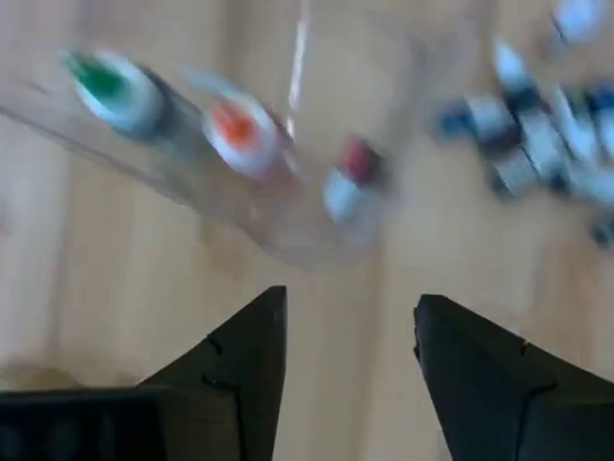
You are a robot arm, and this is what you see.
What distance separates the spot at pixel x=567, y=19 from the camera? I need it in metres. 0.229 m
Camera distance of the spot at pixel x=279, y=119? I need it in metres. 0.272 m
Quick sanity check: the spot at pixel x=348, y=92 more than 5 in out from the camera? Yes
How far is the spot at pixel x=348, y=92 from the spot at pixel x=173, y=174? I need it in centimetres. 12.7 cm
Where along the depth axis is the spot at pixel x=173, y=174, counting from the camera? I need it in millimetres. 277 mm
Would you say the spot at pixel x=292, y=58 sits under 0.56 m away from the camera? Yes
